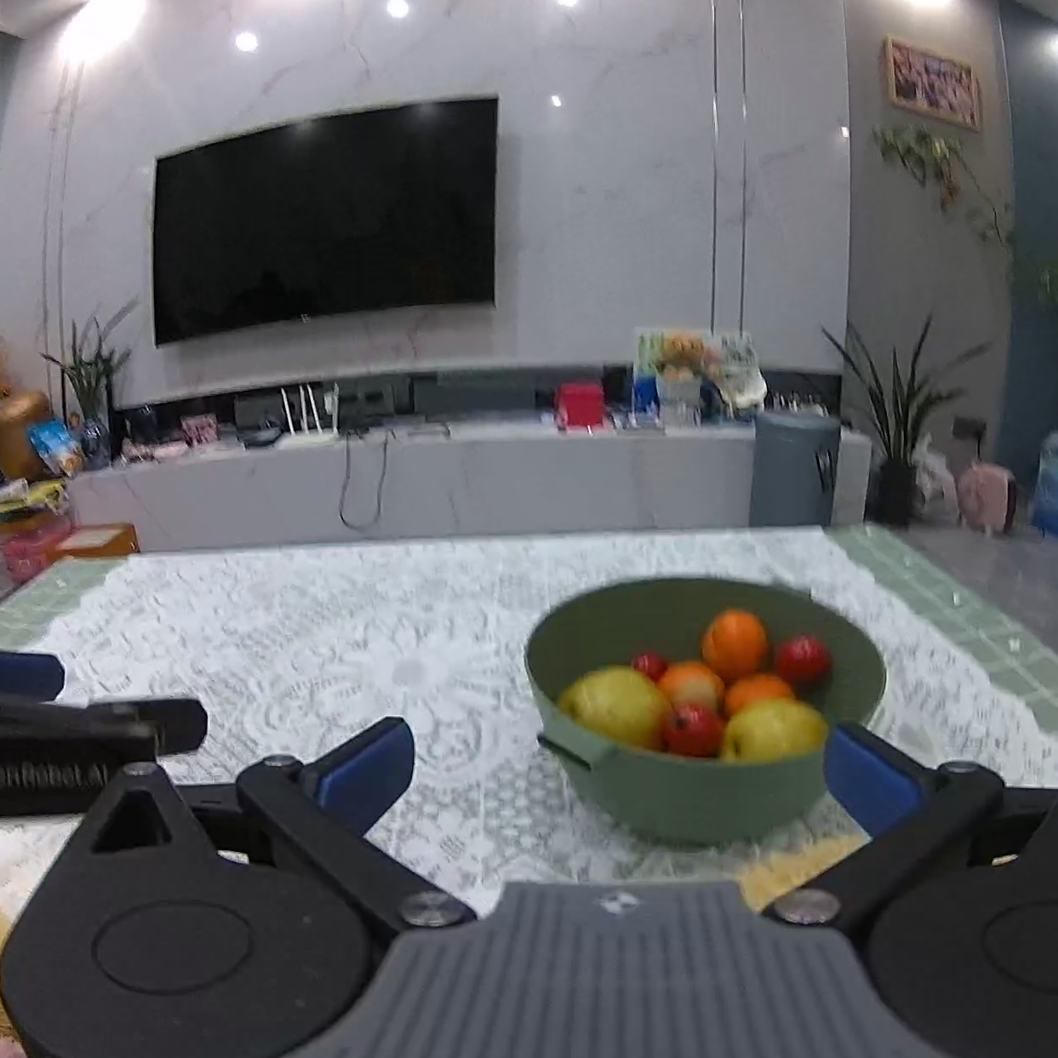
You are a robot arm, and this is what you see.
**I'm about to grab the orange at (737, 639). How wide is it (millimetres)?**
42

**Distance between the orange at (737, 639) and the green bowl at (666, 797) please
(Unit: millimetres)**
146

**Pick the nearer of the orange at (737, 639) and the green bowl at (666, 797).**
green bowl

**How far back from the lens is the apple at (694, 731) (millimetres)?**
317

